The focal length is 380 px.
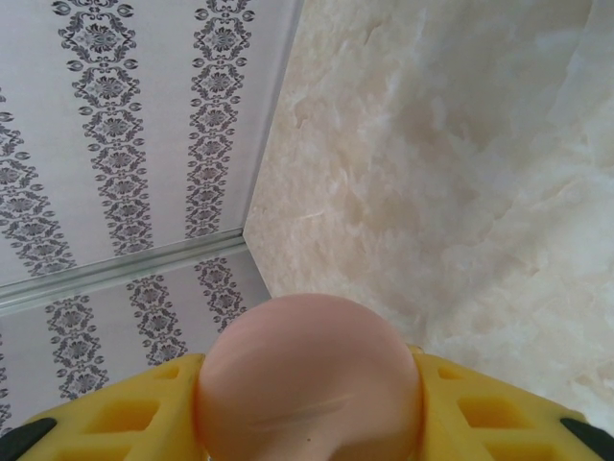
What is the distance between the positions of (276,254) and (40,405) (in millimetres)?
441

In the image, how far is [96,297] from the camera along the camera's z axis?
70.1 centimetres

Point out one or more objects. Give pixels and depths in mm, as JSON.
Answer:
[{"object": "glossy pale pink charging case", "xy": [309, 379], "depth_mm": 71}]

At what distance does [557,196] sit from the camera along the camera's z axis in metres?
0.232

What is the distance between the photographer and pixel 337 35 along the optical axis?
37.4 centimetres

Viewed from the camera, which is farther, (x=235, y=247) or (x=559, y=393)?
(x=235, y=247)

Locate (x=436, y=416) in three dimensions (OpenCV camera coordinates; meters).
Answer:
(0.023, 0.032, 0.066)

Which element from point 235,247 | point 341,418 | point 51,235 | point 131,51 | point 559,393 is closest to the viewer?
point 341,418

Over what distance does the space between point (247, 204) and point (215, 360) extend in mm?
685

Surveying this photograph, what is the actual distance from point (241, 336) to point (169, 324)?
701 millimetres

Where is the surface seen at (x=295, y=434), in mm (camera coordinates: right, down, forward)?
(-2, 38, 71)

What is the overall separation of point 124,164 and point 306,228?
10.97 inches

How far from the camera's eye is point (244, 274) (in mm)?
814

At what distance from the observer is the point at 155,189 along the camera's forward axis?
615 millimetres

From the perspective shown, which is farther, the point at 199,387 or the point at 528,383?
the point at 528,383

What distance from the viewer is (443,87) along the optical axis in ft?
0.933

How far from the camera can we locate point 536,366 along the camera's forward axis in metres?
0.272

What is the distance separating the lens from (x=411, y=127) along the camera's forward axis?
322 millimetres
